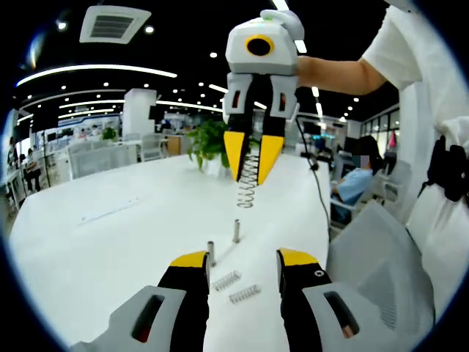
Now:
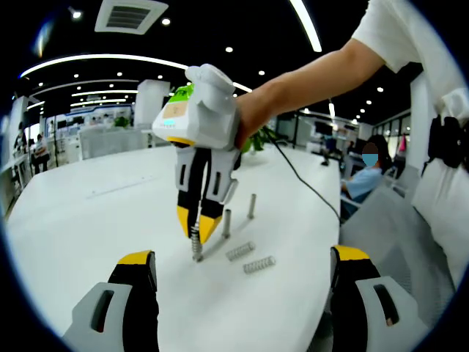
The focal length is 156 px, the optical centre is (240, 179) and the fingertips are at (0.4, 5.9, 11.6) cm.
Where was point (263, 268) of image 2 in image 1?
[249, 297]
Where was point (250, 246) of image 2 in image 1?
[235, 274]
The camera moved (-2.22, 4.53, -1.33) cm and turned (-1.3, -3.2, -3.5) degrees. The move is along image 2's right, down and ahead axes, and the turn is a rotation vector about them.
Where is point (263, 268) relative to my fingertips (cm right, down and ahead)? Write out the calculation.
Same point in image 1: (249, 297)
Lens distortion: too large to triangulate
Estimated depth ≈ 21.4 cm
Right of the camera ≈ 3.6 cm
Down from the camera ≈ 14.1 cm
Offset = (right, down, depth) − fingertips = (3.6, 14.1, 21.4) − (0.4, 5.9, 11.6) = (3.2, 8.2, 9.8) cm
Would the fingertips close on that exact spot? no
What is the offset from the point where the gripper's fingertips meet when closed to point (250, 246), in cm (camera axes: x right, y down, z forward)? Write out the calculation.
Same point in image 1: (235, 274)
Lens distortion: too large to triangulate
Estimated depth ≈ 25.3 cm
Right of the camera ≈ 1.7 cm
Down from the camera ≈ 11.8 cm
Offset = (right, down, depth) − fingertips = (1.7, 11.8, 25.3) − (0.4, 5.9, 11.6) = (1.3, 5.9, 13.7) cm
Would the fingertips close on that exact spot? no
